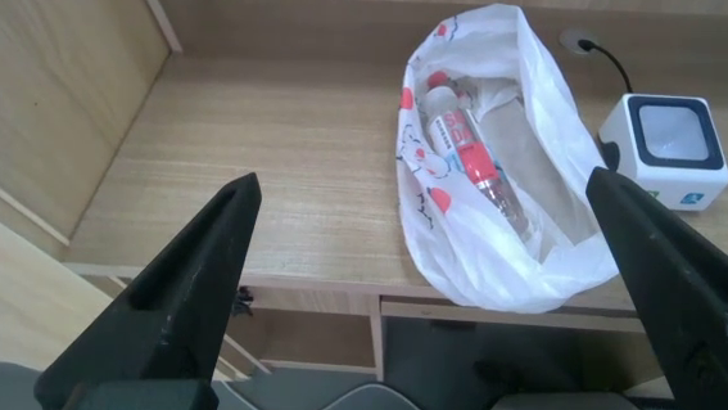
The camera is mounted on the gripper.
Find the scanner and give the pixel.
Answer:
(667,144)
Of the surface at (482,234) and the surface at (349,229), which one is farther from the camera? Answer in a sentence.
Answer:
The surface at (349,229) is farther.
